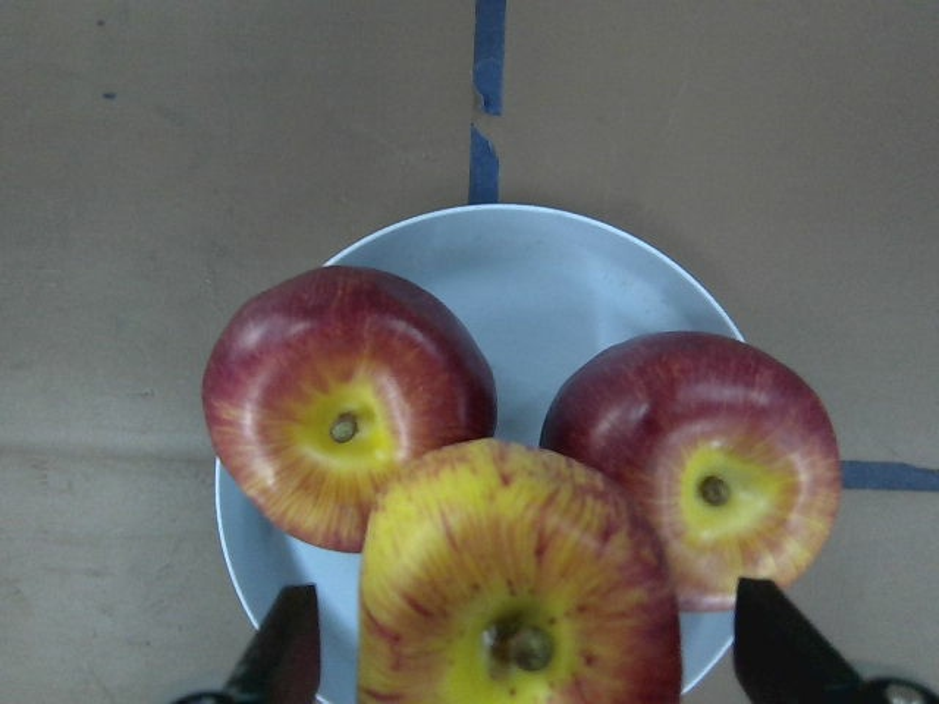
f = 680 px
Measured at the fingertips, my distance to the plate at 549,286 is 0.108 m.
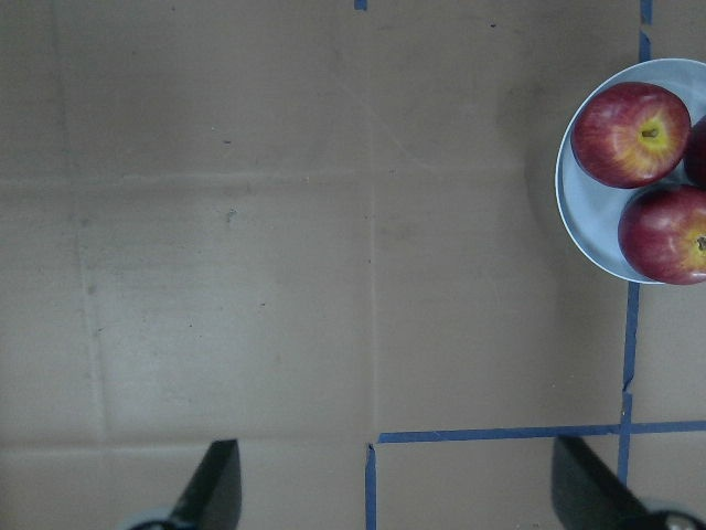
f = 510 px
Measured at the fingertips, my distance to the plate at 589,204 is 0.358 m.
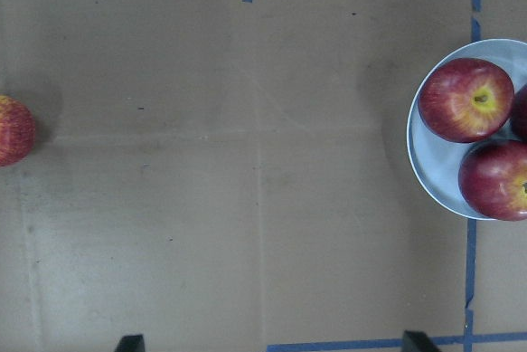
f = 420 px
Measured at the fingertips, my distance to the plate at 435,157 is 0.363 m.
